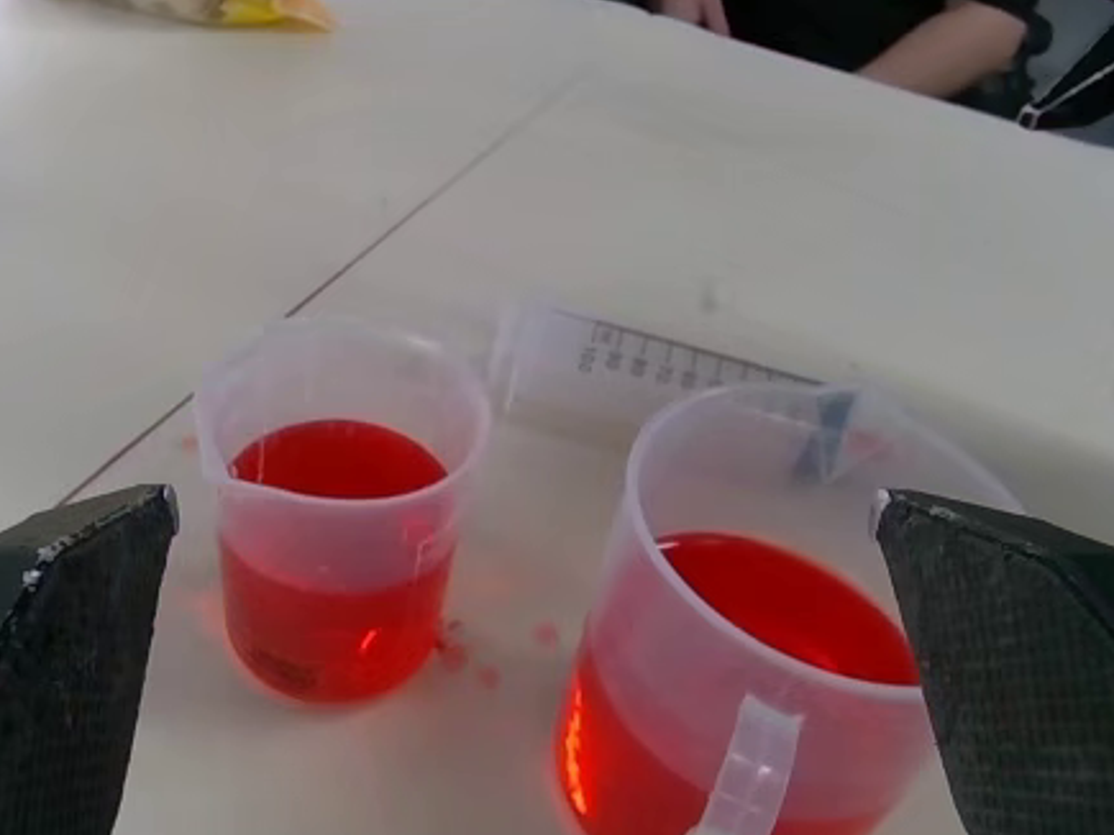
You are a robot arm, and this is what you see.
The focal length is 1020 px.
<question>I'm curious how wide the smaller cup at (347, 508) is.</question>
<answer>The smaller cup at (347, 508) is approximately 2.5 inches in width.</answer>
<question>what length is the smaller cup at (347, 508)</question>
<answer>The true length of the smaller cup at (347, 508), not its pixel size, is 4.2 inches.</answer>
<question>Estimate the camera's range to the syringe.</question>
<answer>The syringe has a depth from the camera of 14.4 inches.</answer>
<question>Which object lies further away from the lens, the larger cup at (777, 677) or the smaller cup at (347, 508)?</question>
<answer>Measured from the camera, the farther of the larger cup at (777, 677) and the smaller cup at (347, 508) is the smaller cup.</answer>
